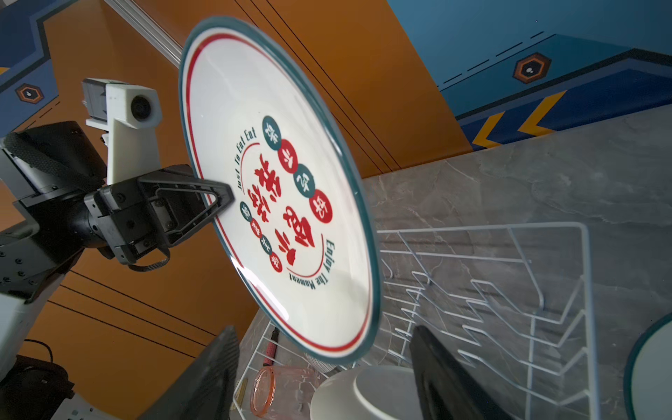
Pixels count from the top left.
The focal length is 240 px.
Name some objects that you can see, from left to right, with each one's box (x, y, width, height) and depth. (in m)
- white wire dish rack: [234, 222, 366, 198], 0.302 m
- clear glass cup: [250, 366, 70, 54], 0.506 m

